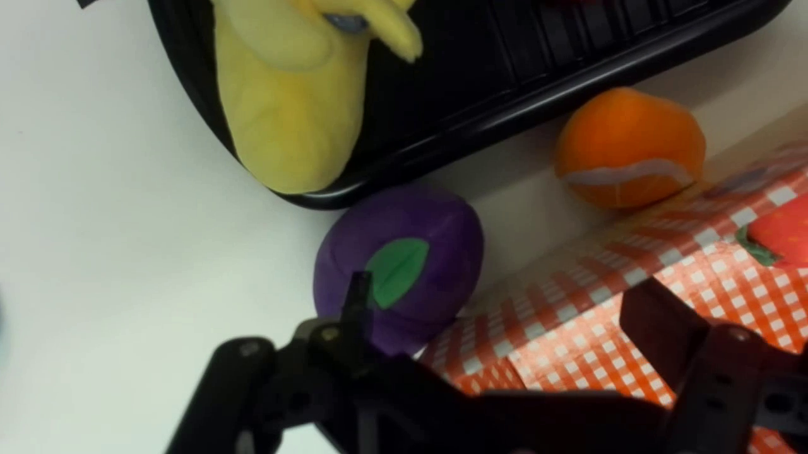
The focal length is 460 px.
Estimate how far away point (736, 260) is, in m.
0.23
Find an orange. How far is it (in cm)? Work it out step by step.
Location: (631, 148)
Edge pixels: (600, 94), (654, 203)
Size in the image = √((654 − 600)² + (203 − 94)²) = 122 px
Real size ≈ 4.8 cm
Distance from the camera = focal length × real size / size in the image = 460 × 4.8 / 122 = 18.1 cm
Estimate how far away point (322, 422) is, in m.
0.12
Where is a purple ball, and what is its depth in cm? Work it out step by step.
Location: (404, 252)
Edge pixels: (333, 225), (468, 300)
Size in the image = √((468 − 333)² + (300 − 225)²) = 154 px
Real size ≈ 6.4 cm
Distance from the camera = focal length × real size / size in the image = 460 × 6.4 / 154 = 19.1 cm
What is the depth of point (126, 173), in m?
0.23
